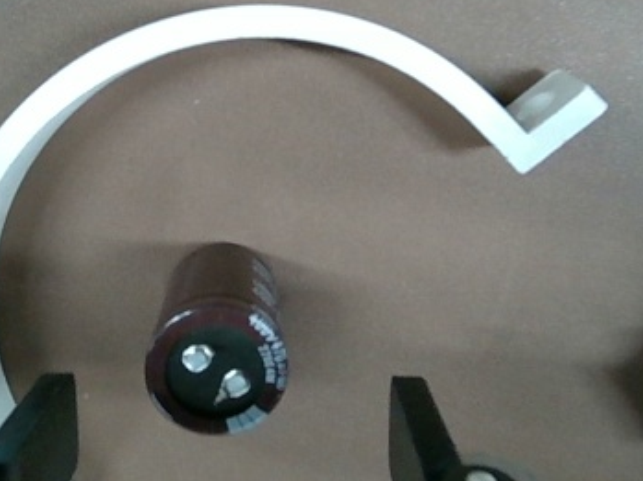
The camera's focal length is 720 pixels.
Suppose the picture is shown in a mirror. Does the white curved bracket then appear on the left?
No

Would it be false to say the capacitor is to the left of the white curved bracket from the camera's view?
Yes

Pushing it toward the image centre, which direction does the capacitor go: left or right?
Right

